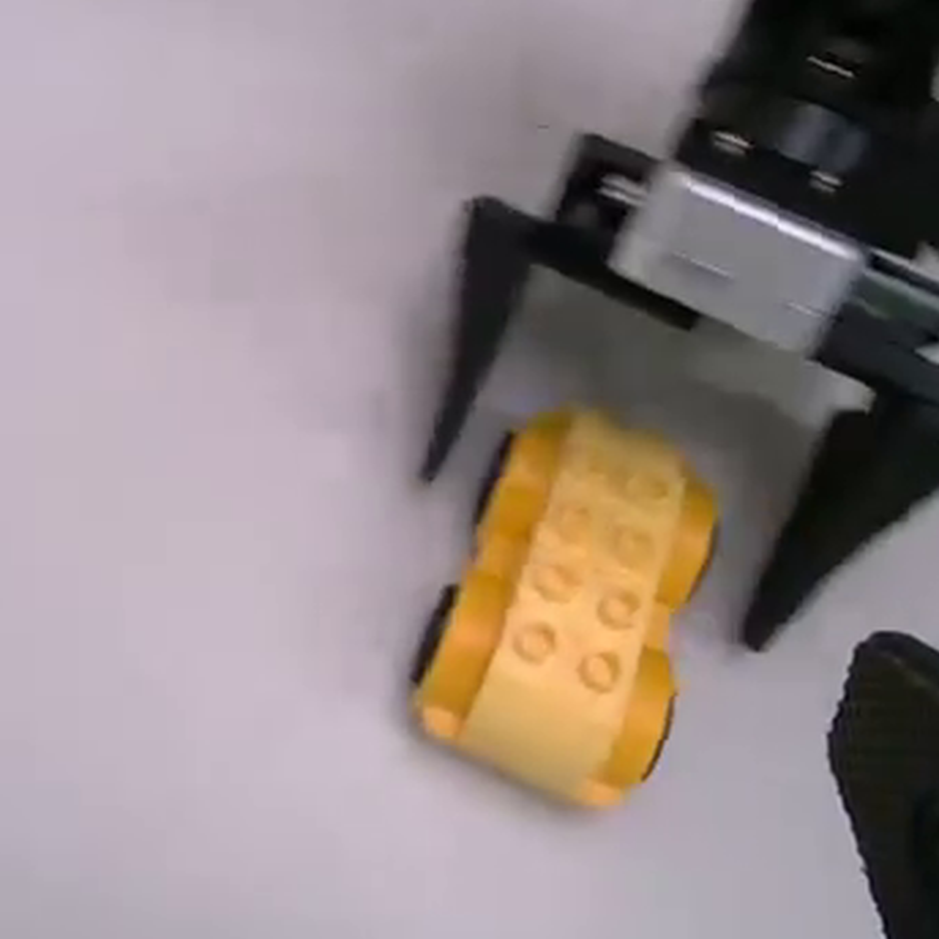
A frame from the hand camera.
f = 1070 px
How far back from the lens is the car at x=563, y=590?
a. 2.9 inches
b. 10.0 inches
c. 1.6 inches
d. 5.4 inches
b
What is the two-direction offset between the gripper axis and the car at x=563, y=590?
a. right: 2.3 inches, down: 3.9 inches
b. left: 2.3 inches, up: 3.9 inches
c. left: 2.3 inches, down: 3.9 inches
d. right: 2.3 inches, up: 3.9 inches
a
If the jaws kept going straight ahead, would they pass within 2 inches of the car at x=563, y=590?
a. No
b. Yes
a
